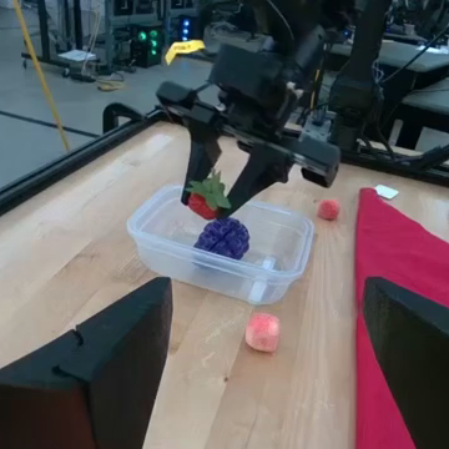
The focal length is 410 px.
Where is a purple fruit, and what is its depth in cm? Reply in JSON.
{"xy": [223, 238], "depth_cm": 39.9}
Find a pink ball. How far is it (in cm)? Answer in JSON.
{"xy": [262, 332], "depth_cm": 32.5}
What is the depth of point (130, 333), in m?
0.075
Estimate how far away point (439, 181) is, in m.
0.708
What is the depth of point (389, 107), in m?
1.046
